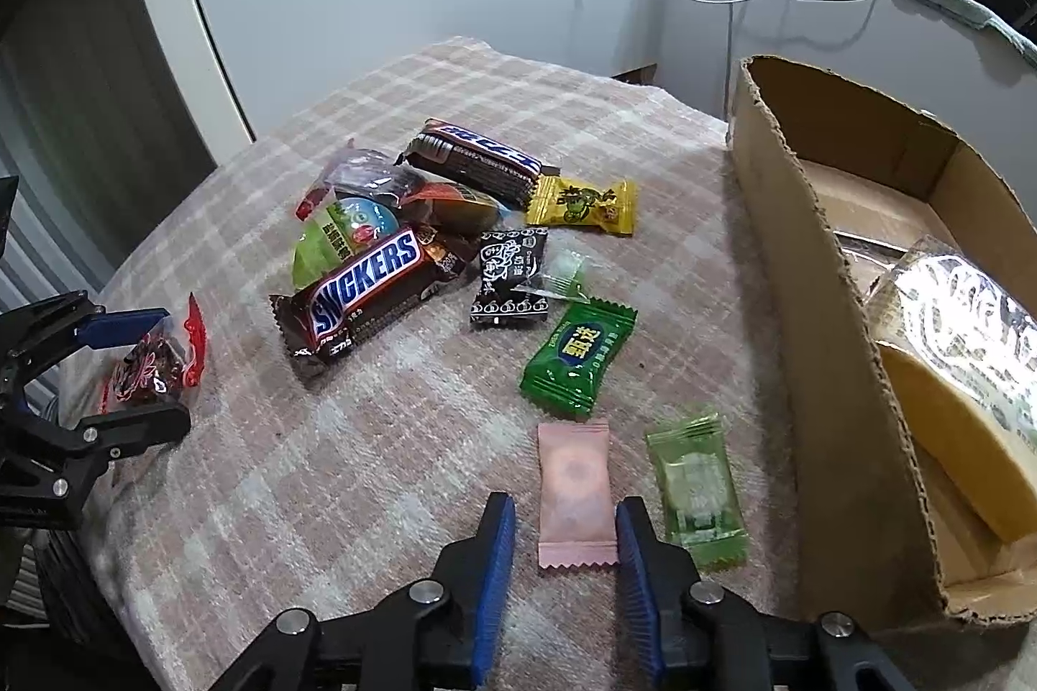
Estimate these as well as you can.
If an ultrasonic sensor beside the lens pinged both, which echo would return last: the pale pink sachet at (579, 533) or the yellow packet at (559, 203)? Format: JSON
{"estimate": "the yellow packet"}
In a depth visualization where nearer surfaces are drawn brighter, which would appear brighter, the pale pink sachet at (579, 533) or the yellow packet at (559, 203)? Format: JSON
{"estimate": "the pale pink sachet"}
In top-left-origin pixel coordinates, would checking whether the y of the pale pink sachet at (579, 533) is below the y of the yellow packet at (559, 203) numerically return true? Format: JSON
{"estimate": "no"}
If you were aiming the camera, would you swing it right or left to put the cardboard box at (894, 550) dead centre? Format: JSON
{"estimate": "right"}
